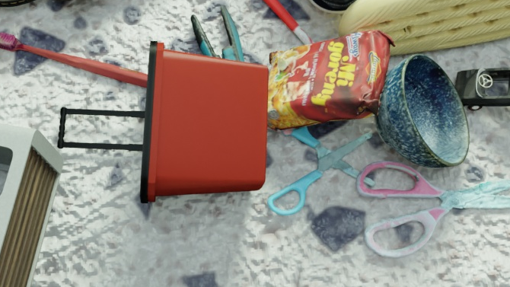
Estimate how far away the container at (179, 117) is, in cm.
66.4
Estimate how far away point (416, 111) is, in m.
0.661
